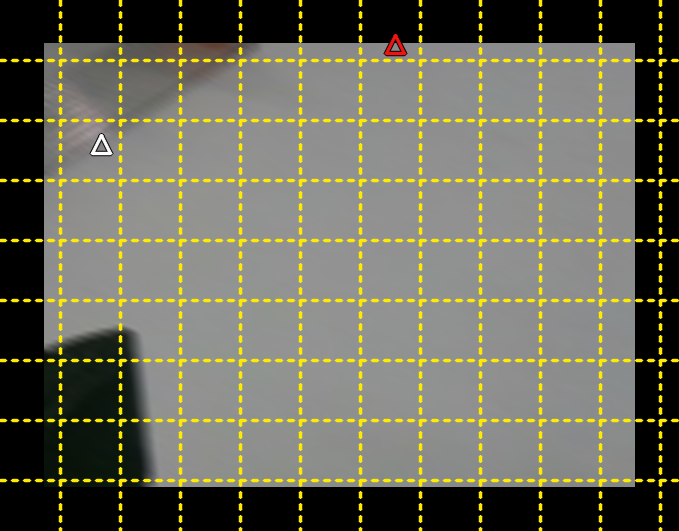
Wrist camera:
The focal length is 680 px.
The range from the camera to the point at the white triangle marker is 37.9 cm.
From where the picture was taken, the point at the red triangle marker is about 40.9 cm away.
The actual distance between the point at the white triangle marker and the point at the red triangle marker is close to 17.5 cm.
